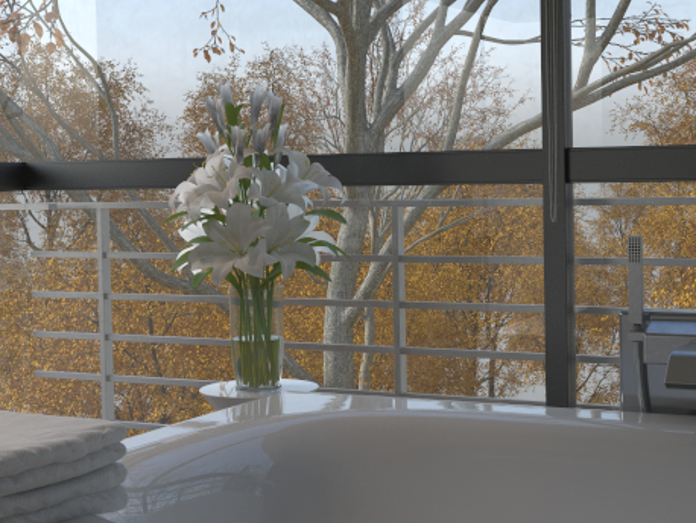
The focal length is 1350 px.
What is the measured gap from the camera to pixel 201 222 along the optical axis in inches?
139

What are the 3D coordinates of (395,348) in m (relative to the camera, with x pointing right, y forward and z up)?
(0.27, 7.67, -0.50)

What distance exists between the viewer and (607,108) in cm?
521

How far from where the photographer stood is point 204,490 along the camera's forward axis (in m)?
2.64

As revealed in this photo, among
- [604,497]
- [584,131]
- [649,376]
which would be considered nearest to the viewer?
[604,497]

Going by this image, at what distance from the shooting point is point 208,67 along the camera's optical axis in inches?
246

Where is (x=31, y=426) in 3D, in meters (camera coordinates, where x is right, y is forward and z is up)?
(-0.51, 2.18, -0.26)

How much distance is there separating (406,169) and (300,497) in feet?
3.99

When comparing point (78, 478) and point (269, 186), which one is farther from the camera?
point (269, 186)

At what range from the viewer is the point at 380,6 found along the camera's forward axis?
17.2 metres

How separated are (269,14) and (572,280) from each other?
201 centimetres

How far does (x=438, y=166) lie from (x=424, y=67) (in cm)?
1372

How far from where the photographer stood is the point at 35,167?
4.36 m

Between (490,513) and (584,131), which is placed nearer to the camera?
(490,513)

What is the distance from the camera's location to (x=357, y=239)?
17.0m

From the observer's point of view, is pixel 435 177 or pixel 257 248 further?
pixel 435 177

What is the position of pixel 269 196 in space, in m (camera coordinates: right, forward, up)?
(-0.19, 3.31, 0.16)

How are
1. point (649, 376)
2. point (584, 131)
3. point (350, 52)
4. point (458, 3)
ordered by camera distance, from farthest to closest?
point (350, 52), point (458, 3), point (584, 131), point (649, 376)

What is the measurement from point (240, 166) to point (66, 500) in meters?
1.38

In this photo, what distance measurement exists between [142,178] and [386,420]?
61.0 inches

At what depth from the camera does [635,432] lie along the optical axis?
107 inches

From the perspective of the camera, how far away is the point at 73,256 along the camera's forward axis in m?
9.14

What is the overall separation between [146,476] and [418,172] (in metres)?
1.48
